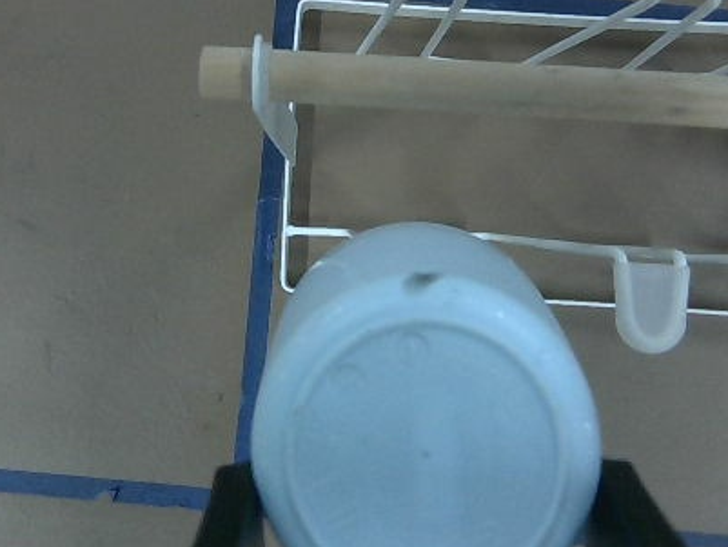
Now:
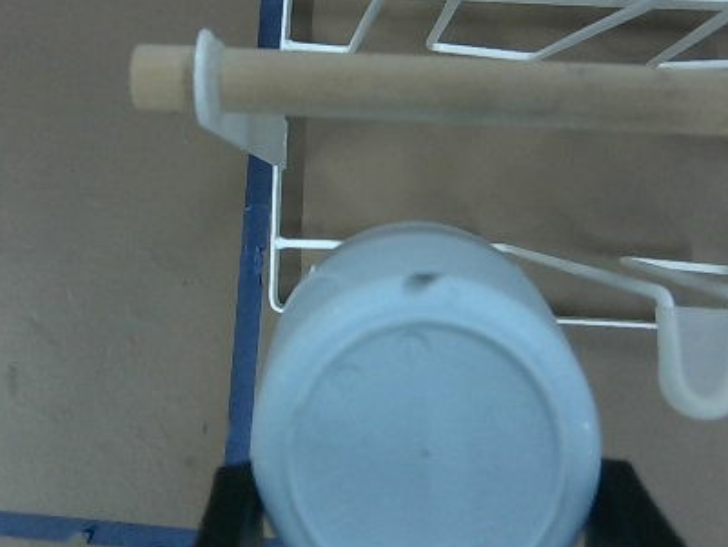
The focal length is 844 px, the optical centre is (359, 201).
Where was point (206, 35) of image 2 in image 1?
[258, 38]
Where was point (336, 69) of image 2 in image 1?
[362, 68]
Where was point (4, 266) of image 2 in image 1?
[41, 250]
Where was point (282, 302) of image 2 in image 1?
[291, 285]
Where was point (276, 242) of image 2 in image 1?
[287, 230]
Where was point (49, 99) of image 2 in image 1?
[85, 101]
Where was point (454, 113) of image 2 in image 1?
[455, 103]
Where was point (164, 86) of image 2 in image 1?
[226, 78]
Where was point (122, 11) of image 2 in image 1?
[151, 25]
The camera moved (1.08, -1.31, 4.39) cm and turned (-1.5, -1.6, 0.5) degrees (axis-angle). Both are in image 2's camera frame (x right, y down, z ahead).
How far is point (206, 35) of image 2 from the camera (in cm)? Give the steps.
In image 1: (258, 38)
Lens distortion: small
Without the rotation = (258, 38) rotated by (1.5, 1.6, -0.5) degrees = (280, 16)
Shift in x = 280 - 206 = 74 px
Pixels from centre = 280 - 359 = -79 px
Depth = (focal length * move right - pixels from centre * move ahead) / shift = (844 * 1.08 - (-79) * 4.39) / 74 = (911.52 - (-346.81)) / 74 = 1258.33 / 74 = 17.0 cm
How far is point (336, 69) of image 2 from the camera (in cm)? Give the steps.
In image 1: (362, 68)
Lens distortion: small
Without the rotation = (362, 68) rotated by (1.5, 1.6, -0.5) degrees = (384, 45)
Shift in x = 384 - 336 = 48 px
Pixels from centre = 384 - 359 = 25 px
Depth = (focal length * move right - pixels from centre * move ahead) / shift = (844 * 1.08 - 25 * 4.39) / 48 = (911.52 - 109.75) / 48 = 801.77 / 48 = 16.7 cm
